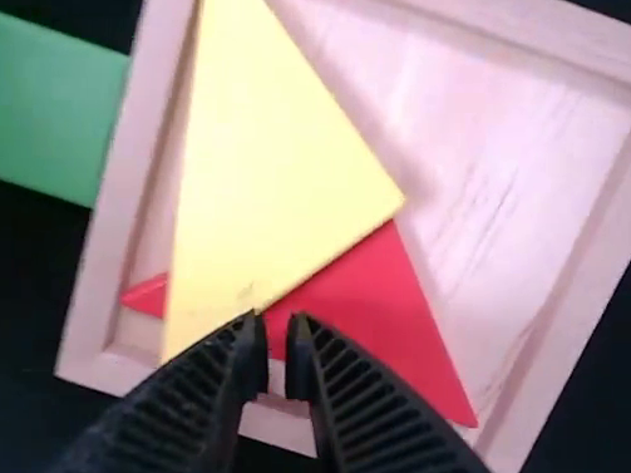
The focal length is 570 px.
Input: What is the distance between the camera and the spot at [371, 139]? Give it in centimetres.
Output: 14.0 cm
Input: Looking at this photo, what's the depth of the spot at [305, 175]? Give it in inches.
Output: 5.4 in
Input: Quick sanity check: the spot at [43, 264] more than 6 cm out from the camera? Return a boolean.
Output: true
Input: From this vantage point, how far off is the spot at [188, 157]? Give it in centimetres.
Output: 13.6 cm
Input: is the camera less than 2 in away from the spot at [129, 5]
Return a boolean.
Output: false
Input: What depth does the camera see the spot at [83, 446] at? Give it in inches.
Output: 3.5 in
